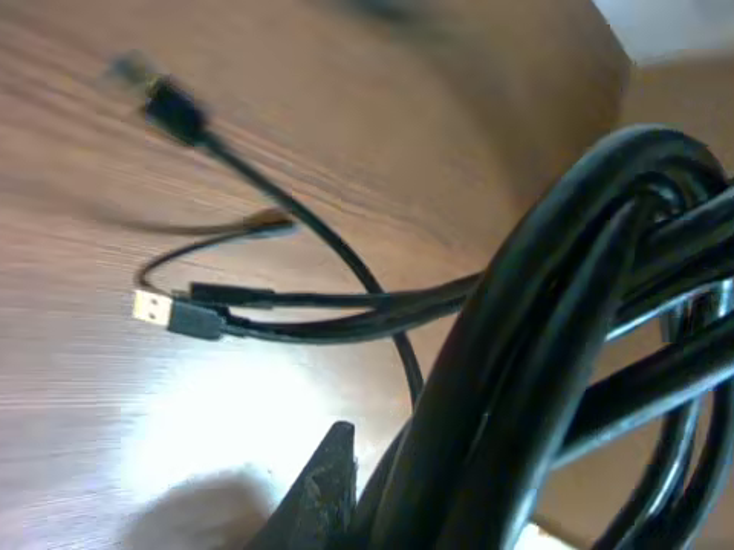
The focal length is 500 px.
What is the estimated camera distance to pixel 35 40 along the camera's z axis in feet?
0.927

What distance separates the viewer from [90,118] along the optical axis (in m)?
0.306

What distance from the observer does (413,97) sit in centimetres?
49.5

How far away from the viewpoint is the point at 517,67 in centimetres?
61.7

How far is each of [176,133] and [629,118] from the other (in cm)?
81.6

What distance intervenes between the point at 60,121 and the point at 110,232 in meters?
0.070

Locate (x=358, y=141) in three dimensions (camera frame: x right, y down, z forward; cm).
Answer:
(-0.7, -12.2, 45.4)

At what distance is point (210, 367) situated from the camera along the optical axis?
0.384 m

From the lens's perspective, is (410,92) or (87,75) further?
(410,92)

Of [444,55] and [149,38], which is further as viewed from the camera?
[444,55]

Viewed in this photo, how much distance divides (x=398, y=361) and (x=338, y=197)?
195 mm

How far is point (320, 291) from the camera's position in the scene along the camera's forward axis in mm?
449

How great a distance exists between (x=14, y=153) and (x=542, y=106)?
1.997 ft

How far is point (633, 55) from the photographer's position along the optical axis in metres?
0.835

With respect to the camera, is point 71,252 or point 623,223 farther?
point 71,252

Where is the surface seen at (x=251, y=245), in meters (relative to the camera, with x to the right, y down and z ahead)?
(-0.090, -0.023, 0.394)

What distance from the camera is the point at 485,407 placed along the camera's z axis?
0.061 metres

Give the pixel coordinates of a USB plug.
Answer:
(162, 312)
